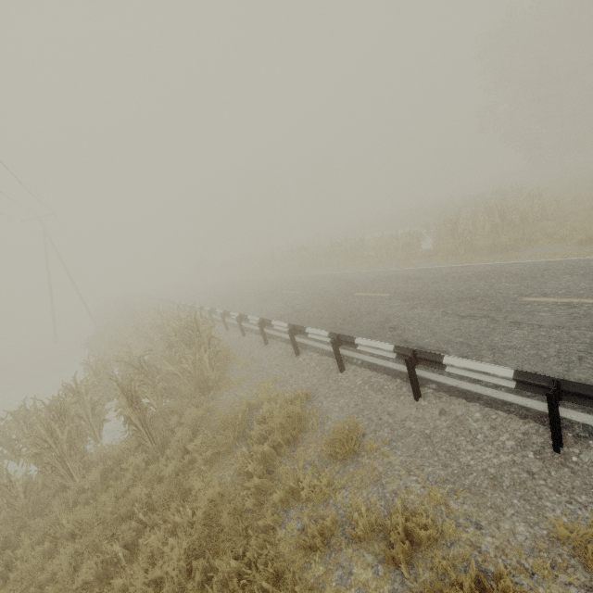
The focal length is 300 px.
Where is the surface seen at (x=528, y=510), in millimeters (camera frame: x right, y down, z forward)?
(2536, 2334, 3240)

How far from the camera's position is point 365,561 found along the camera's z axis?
10.7 ft

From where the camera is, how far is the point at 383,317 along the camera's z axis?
8.98 metres

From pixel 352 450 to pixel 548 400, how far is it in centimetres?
266

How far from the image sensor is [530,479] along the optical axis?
11.6ft

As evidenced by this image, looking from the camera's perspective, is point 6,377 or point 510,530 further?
point 6,377

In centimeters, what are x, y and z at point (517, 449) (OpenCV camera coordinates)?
(293, 203, 393)

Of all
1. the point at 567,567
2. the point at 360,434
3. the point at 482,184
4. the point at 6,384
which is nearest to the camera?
the point at 567,567

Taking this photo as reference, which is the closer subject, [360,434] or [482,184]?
[360,434]

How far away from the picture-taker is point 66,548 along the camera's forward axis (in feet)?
14.8

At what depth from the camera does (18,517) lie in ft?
19.3

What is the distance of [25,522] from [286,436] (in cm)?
509

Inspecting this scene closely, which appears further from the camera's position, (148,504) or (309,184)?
(309,184)

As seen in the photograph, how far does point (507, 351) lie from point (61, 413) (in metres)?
9.49

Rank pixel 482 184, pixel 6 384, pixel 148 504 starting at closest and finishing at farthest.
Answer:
pixel 148 504 → pixel 6 384 → pixel 482 184

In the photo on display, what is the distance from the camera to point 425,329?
743cm

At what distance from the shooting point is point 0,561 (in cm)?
471

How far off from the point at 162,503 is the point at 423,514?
397cm

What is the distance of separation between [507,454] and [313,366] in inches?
182
